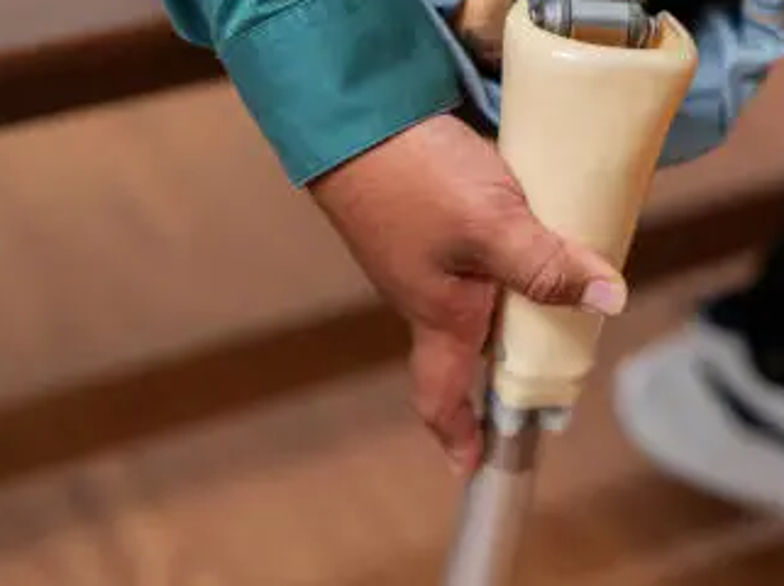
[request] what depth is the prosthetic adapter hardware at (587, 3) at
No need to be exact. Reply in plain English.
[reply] Maybe 1185 mm.
